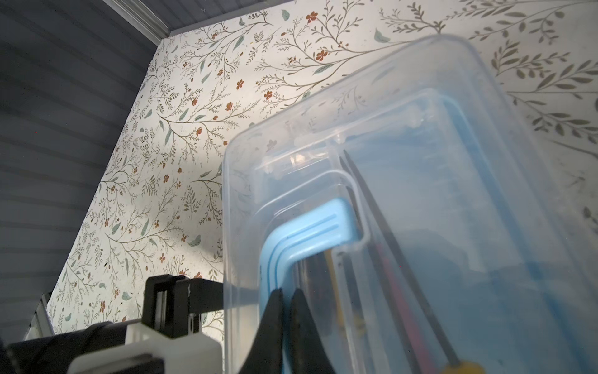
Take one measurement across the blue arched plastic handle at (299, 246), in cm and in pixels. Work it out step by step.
Actual size ≈ 5.3 cm
Endpoints: (259, 277), (350, 208)
Size in the image = √((350 − 259)² + (277 − 208)²) = 114 px
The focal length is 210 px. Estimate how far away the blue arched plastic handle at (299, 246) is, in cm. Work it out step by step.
Distance from the camera = focal length × actual size ÷ size in the image = 210 × 5.3 ÷ 114 = 9.8 cm
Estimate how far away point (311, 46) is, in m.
0.298
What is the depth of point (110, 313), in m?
0.370
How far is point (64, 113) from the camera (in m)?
0.503
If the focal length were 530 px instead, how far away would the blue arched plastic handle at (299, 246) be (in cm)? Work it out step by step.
Distance from the camera = focal length × actual size ÷ size in the image = 530 × 5.3 ÷ 114 = 24.6 cm
